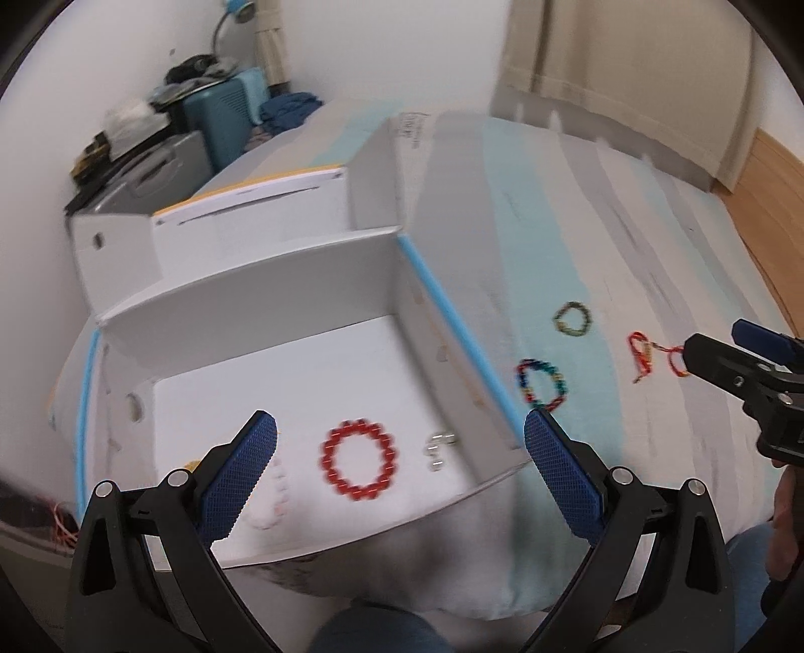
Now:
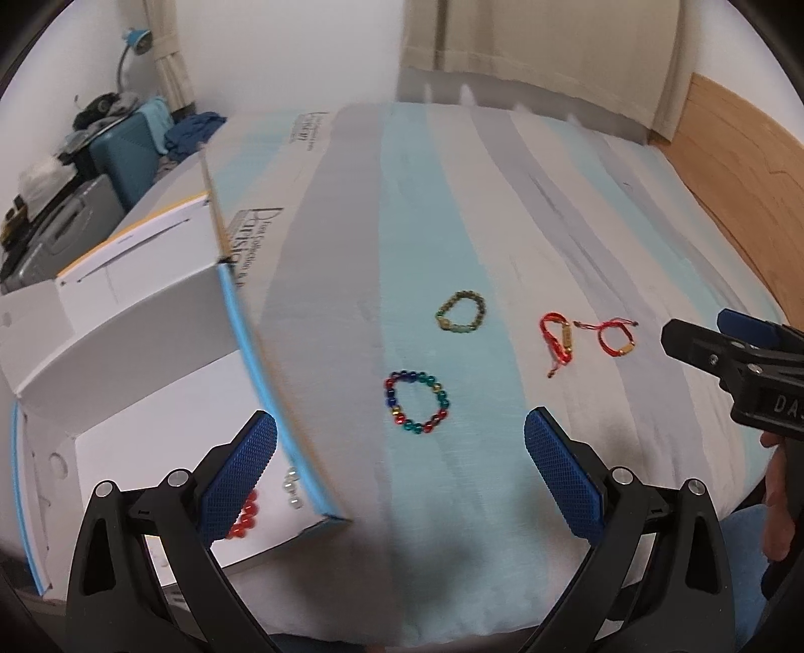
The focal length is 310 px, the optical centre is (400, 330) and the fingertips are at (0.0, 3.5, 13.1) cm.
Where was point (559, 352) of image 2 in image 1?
[642, 365]
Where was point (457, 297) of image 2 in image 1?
[568, 306]
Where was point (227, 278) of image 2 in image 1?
[413, 247]
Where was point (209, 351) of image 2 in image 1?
[350, 315]
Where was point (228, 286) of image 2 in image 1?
[417, 255]
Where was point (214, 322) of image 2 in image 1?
[369, 287]
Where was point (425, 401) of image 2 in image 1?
[546, 387]
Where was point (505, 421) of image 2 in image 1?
[603, 413]
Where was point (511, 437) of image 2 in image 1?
[607, 426]
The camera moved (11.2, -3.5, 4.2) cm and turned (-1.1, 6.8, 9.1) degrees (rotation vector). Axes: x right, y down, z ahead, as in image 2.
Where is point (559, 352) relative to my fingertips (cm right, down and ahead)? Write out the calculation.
Same point in image 1: (642, 365)
Lens distortion: too large to triangulate
Depth ≈ 31.7 cm
Right of the camera ≈ 18.1 cm
Down from the camera ≈ 2.6 cm
Offset = (right, down, depth) − fingertips = (18.1, 2.6, 31.7) − (0.0, 3.5, 13.1) = (18.1, -0.9, 18.6) cm
Would closing now pinch that exact spot? no
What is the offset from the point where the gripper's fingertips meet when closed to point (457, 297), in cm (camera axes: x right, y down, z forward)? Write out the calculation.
Same point in image 1: (568, 306)
Lens distortion: too large to triangulate
Depth ≈ 37.2 cm
Right of the camera ≈ 7.0 cm
Down from the camera ≈ -4.0 cm
Offset = (right, down, depth) − fingertips = (7.0, -4.0, 37.2) − (0.0, 3.5, 13.1) = (7.0, -7.5, 24.1) cm
Would closing now pinch that exact spot? no
